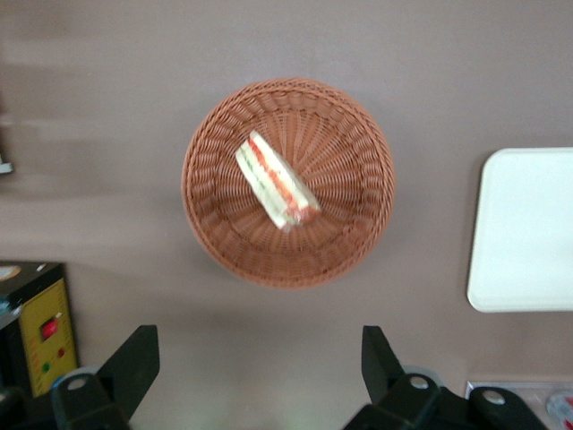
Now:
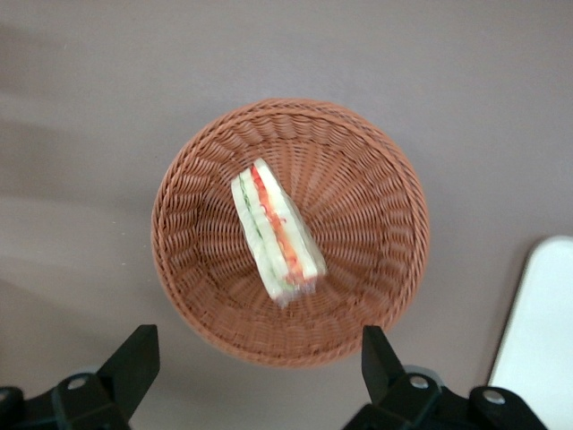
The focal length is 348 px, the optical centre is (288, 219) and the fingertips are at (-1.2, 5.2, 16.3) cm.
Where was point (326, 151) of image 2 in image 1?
[303, 115]
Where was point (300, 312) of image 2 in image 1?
[308, 246]
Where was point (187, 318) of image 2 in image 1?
[222, 262]
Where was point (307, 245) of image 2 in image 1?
[298, 187]
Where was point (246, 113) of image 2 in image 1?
[236, 97]
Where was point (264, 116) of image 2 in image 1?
[250, 97]
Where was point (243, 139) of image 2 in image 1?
[237, 118]
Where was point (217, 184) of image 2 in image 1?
[224, 157]
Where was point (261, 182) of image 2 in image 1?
[258, 148]
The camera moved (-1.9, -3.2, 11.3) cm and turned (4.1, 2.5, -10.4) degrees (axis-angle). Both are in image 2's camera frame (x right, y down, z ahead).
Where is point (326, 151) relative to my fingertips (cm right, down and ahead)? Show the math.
Same point in image 1: (303, 115)
Lens distortion: small
With the camera's turn undone = (303, 115) rotated by (-4.1, -2.5, 10.4) degrees = (304, 145)
Shift in x = 304 − 326 = -22 px
Pixels from centre = 304 − 288 = 16 px
Depth = (focal length × move right − pixels from centre × move ahead) ÷ shift = (348 × (-1.9) − 16 × 11.3) ÷ (-22) = (-661.2 − 180.8) ÷ (-22) = -842 ÷ (-22) = 38.3 cm
Right of the camera = (x − centre x) × depth ÷ focal length = (326 − 288) × 38.3 ÷ 348 = 4.2 cm
Down from the camera = (y − centre y) × depth ÷ focal length = (151 − 219) × 38.3 ÷ 348 = -7.5 cm
Offset = (right, down, depth) − fingertips = (4.2, -7.5, 38.3) − (-1.2, 5.2, 16.3) = (5.4, -12.7, 22.0) cm
Between the fingers? no
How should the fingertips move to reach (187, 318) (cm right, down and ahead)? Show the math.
Same point in image 1: (222, 262)
Lens distortion: small
With the camera's turn undone = (222, 262) rotated by (-4.1, -2.5, 10.4) degrees = (196, 274)
Shift in y = 274 − 318 = -44 px
Pixels from centre = 274 − 219 = 55 px
Depth = (focal length × move down − pixels from centre × move ahead) ÷ shift = (348 × (-3.2) − 55 × 11.3) ÷ (-44) = (-1113.6 − 621.5) ÷ (-44) = -1735.1 ÷ (-44) = 39.4 cm
Right of the camera = (x − centre x) × depth ÷ focal length = (187 − 288) × 39.4 ÷ 348 = -11.4 cm
Down from the camera = (y − centre y) × depth ÷ focal length = (318 − 219) × 39.4 ÷ 348 = 11.2 cm
Offset = (right, down, depth) − fingertips = (-11.4, 11.2, 39.4) − (-1.2, 5.2, 16.3) = (-10.2, 6.0, 23.1) cm
Between the fingers? no
